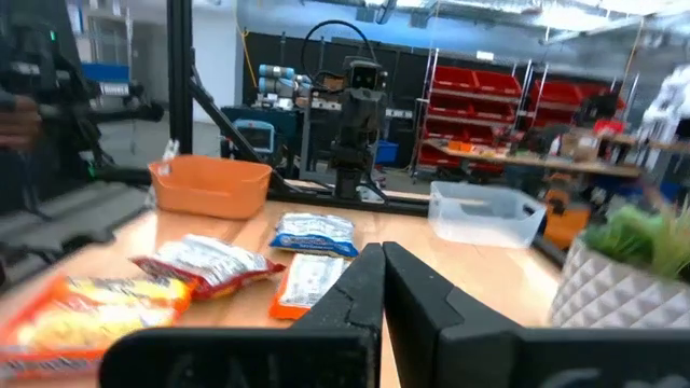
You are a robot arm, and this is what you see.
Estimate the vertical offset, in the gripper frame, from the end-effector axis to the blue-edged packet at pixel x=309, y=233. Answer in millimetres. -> Down by 180 mm
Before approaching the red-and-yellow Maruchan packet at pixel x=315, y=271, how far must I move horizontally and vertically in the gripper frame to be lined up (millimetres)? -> Left by 49 mm / down by 181 mm
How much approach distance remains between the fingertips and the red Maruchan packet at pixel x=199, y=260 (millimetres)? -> 251 mm
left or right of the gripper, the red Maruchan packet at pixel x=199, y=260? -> Left
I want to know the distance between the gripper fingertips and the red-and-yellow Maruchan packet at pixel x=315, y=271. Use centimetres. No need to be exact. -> 33 cm
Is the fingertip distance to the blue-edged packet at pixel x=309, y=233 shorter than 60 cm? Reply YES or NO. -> YES
